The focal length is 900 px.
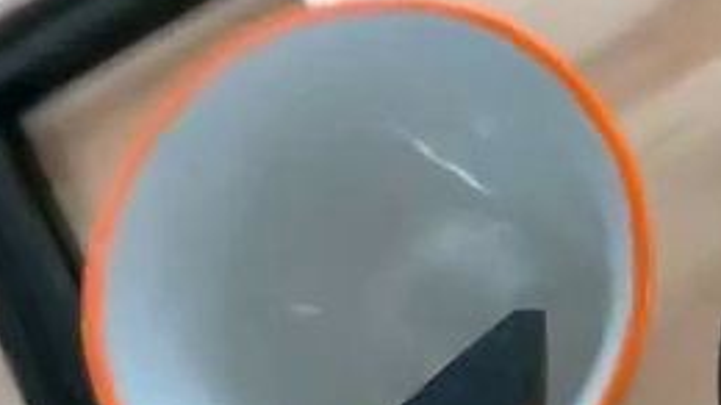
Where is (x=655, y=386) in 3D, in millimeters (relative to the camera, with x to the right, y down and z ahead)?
(73, 46, 215)

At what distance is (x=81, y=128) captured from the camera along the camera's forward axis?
0.923 feet

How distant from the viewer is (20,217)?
0.866 ft

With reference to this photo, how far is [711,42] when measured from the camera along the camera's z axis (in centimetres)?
23.3

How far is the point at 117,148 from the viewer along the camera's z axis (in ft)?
0.906

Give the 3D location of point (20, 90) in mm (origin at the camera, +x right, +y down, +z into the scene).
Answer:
(-94, -32, 281)

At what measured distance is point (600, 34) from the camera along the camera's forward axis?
244 mm

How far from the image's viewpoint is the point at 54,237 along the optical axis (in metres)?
0.264

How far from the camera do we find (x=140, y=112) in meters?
0.278

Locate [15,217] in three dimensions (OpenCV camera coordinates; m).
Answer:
(-0.089, 0.004, 0.265)

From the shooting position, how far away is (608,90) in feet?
0.786

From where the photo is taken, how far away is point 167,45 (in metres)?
0.281
